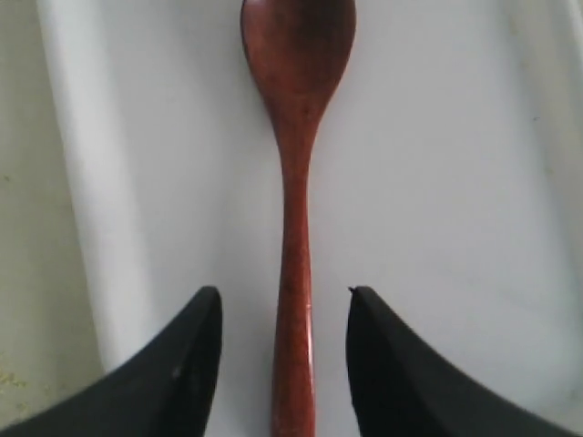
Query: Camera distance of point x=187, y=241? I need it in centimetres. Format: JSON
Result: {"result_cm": 16.4}
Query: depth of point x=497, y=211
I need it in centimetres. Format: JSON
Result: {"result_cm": 16.9}
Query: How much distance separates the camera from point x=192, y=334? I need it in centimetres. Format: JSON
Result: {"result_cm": 8.9}
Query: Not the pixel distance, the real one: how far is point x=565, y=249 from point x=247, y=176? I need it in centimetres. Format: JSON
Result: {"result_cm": 12.1}
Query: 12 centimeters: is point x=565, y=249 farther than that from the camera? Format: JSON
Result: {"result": true}
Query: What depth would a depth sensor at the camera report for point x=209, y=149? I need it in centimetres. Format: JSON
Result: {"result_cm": 16.7}
